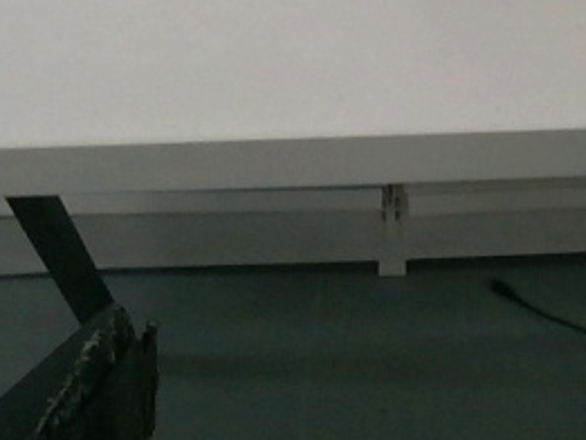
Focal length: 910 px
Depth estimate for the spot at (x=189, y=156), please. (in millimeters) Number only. 308
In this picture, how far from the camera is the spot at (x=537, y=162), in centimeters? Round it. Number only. 30
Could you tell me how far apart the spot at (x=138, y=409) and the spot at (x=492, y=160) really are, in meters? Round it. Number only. 0.21
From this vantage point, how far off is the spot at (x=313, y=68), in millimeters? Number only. 340
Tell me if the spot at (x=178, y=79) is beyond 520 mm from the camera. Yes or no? no
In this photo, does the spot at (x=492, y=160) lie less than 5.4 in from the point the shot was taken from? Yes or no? no
